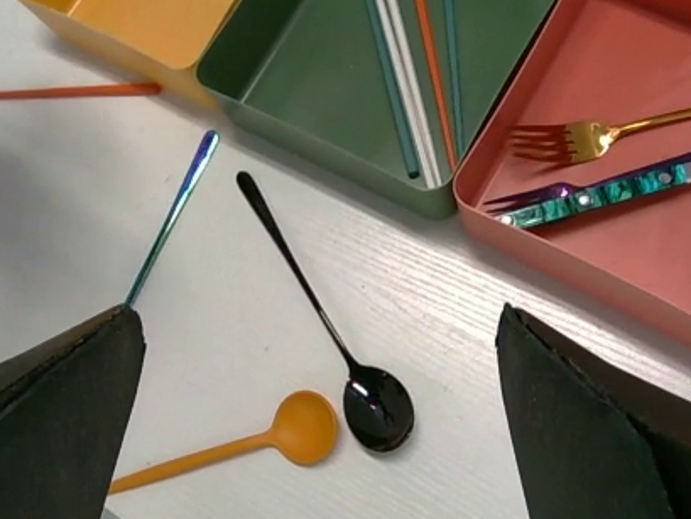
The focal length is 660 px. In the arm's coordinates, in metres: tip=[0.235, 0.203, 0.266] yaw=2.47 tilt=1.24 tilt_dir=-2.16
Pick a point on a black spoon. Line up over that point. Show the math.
Black spoon: pixel (377, 406)
Where the gripper would land: (435, 421)
Error right in the image ~ -0.031 m
Error up in the image ~ 0.006 m
Image right, in the arm's axes = (cos(yaw), sin(yaw)) = (cos(2.47), sin(2.47)) = (-0.783, 0.622)
Image up, in the arm's axes = (-sin(yaw), cos(yaw)) = (-0.622, -0.783)
Move = error right * image right + error up * image up = -0.031 * (-0.783, 0.622) + 0.006 * (-0.622, -0.783) = (0.021, -0.024) m
Goal = tip + move = (0.235, 0.203) + (0.021, -0.024) = (0.256, 0.179) m
Length of the move = sqrt(0.021**2 + (-0.024)**2) = 0.032 m
Already lined up (within 0.02 m)? 0.032 >= 0.02, so no
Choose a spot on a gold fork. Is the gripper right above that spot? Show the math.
Gold fork: pixel (566, 144)
Where the gripper would land: (435, 421)
Error right in the image ~ 0.088 m
Error up in the image ~ 0.163 m
Image right, in the arm's axes = (cos(yaw), sin(yaw)) = (cos(2.47), sin(2.47)) = (-0.783, 0.622)
Image up, in the arm's axes = (-sin(yaw), cos(yaw)) = (-0.622, -0.783)
Move = error right * image right + error up * image up = 0.088 * (-0.783, 0.622) + 0.163 * (-0.622, -0.783) = (-0.170, -0.073) m
Goal = tip + move = (0.235, 0.203) + (-0.170, -0.073) = (0.065, 0.130) m
Length of the move = sqrt((-0.170)**2 + (-0.073)**2) = 0.185 m
Lined up (within 0.02 m)? 0.185 >= 0.02, so no
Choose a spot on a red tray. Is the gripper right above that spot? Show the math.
Red tray: pixel (671, 19)
Where the gripper would land: (435, 421)
Error right in the image ~ 0.161 m
Error up in the image ~ 0.246 m
Image right, in the arm's axes = (cos(yaw), sin(yaw)) = (cos(2.47), sin(2.47)) = (-0.783, 0.622)
Image up, in the arm's axes = (-sin(yaw), cos(yaw)) = (-0.622, -0.783)
Move = error right * image right + error up * image up = 0.161 * (-0.783, 0.622) + 0.246 * (-0.622, -0.783) = (-0.279, -0.092) m
Goal = tip + move = (0.235, 0.203) + (-0.279, -0.092) = (-0.044, 0.111) m
Length of the move = sqrt((-0.279)**2 + (-0.092)**2) = 0.294 m
Lined up (within 0.02 m)? 0.294 >= 0.02, so no
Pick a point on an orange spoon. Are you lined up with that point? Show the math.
Orange spoon: pixel (303, 431)
Where the gripper would land: (435, 421)
Error right in the image ~ -0.075 m
Error up in the image ~ -0.006 m
Image right, in the arm's axes = (cos(yaw), sin(yaw)) = (cos(2.47), sin(2.47)) = (-0.783, 0.622)
Image up, in the arm's axes = (-sin(yaw), cos(yaw)) = (-0.622, -0.783)
Move = error right * image right + error up * image up = -0.075 * (-0.783, 0.622) + (-0.006) * (-0.622, -0.783) = (0.062, -0.042) m
Goal = tip + move = (0.235, 0.203) + (0.062, -0.042) = (0.297, 0.161) m
Length of the move = sqrt(0.062**2 + (-0.042)**2) = 0.075 m
Lined up (within 0.02 m)? 0.075 >= 0.02, so no
